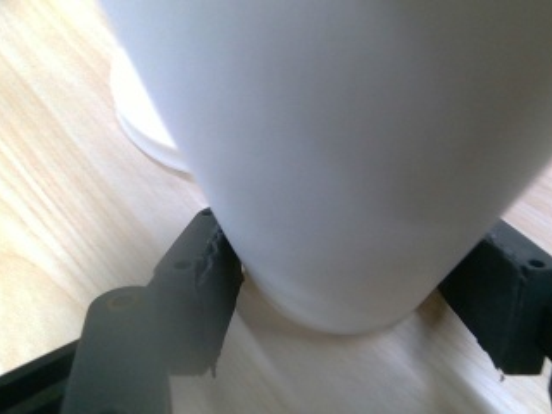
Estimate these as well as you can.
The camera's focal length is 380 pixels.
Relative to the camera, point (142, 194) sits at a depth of 12.9 centimetres.
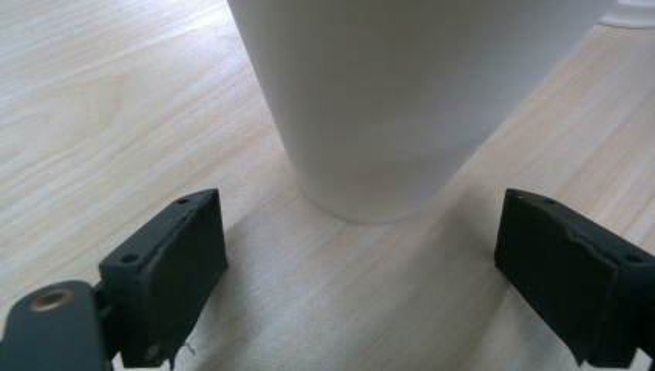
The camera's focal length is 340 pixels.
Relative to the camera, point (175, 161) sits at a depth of 12.1 centimetres.
